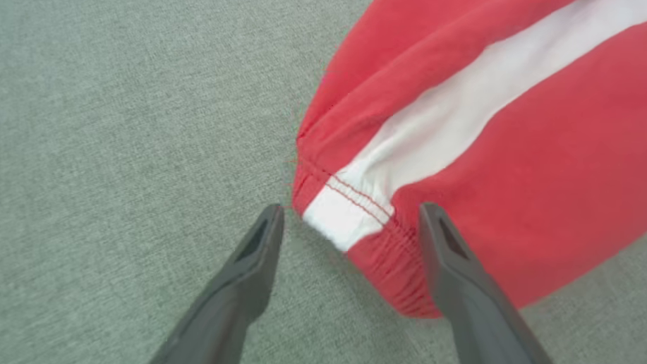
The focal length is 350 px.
- Give the depth of the point at 364,40 relative to the camera.
- 0.148 meters, roughly.
- Depth estimate for the garment near 530,147, please.
- Looks like 0.129 meters.
- Depth estimate for the point at 32,217, please.
- The camera is 0.143 meters from the point at 32,217.
- Is the point at 12,60 or is the point at 129,230 the farther one from the camera?
- It would be the point at 12,60.
- depth of the point at 37,288
- Close to 0.130 meters.
